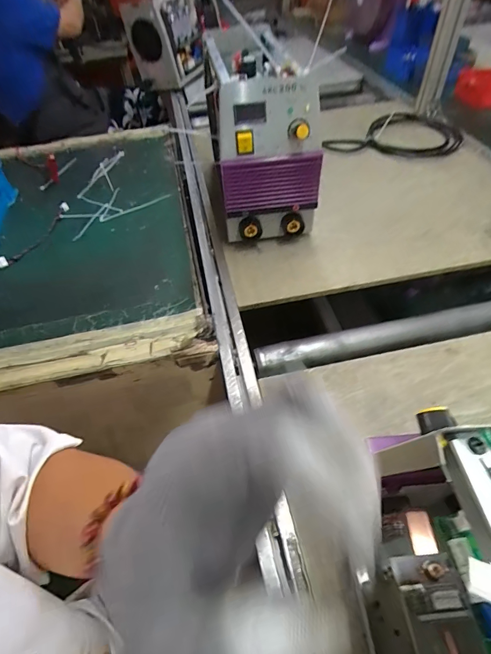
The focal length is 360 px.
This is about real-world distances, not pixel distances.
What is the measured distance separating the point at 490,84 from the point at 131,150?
0.938 metres

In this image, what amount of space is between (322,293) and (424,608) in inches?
16.08

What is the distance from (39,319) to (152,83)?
3.404 feet

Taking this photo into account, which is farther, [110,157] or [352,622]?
[110,157]

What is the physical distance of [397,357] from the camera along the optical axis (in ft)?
1.572

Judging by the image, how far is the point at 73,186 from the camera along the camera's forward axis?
80.9cm

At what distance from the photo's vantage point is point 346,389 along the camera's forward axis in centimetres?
44.7

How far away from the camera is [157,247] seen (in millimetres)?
638

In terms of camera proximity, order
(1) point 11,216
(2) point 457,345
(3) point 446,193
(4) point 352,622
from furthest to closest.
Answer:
(1) point 11,216
(3) point 446,193
(2) point 457,345
(4) point 352,622

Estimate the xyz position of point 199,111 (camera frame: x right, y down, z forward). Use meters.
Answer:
(-0.147, -0.680, 1.138)

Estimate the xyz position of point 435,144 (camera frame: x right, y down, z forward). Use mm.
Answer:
(430, -412, 814)

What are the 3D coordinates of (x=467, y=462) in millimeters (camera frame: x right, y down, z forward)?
(96, 59, 156)

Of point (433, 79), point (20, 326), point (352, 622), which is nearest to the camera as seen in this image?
point (352, 622)

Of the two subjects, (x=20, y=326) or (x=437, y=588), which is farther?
(x=20, y=326)

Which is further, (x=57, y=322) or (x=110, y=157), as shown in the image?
(x=110, y=157)

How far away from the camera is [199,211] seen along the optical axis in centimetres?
73.1

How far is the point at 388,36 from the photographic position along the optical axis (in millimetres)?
1199

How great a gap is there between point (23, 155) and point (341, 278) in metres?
0.885

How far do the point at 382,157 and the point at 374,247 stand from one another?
0.328 m

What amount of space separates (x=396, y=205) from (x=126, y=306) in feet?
1.730

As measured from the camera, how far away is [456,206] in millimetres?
661

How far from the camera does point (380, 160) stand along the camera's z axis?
80.5 centimetres

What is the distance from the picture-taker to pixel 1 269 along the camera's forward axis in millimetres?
636
